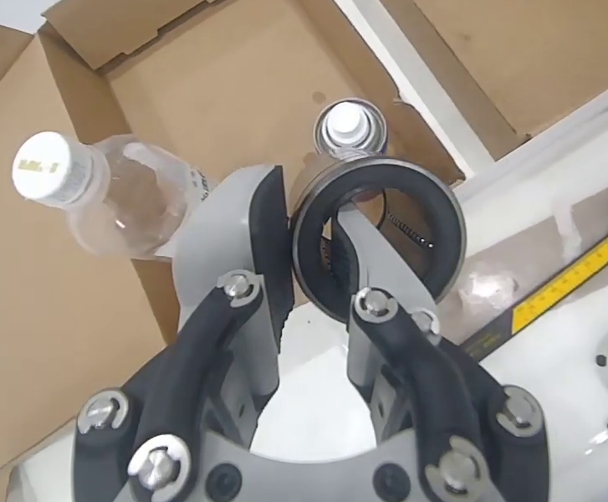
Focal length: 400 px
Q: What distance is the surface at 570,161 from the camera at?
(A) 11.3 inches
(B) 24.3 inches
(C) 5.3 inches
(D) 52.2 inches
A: A
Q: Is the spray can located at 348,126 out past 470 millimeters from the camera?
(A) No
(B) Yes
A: A
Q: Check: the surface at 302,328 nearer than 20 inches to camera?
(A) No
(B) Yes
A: B
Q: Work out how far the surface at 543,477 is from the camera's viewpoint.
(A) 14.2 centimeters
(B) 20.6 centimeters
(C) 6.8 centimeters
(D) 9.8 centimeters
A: C
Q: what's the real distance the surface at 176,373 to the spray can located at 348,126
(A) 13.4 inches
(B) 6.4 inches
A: B
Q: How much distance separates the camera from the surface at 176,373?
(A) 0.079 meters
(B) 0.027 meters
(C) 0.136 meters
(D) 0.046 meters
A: A
